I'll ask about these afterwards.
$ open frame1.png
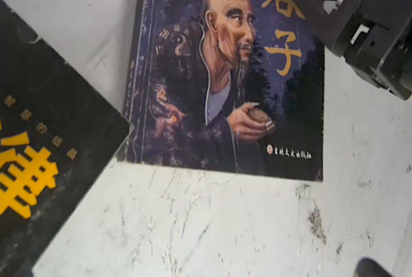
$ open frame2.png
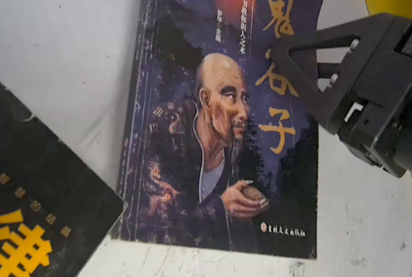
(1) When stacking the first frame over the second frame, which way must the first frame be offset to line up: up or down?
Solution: Down.
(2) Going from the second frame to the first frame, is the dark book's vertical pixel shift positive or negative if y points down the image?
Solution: Negative.
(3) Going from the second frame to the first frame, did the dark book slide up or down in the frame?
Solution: Up.
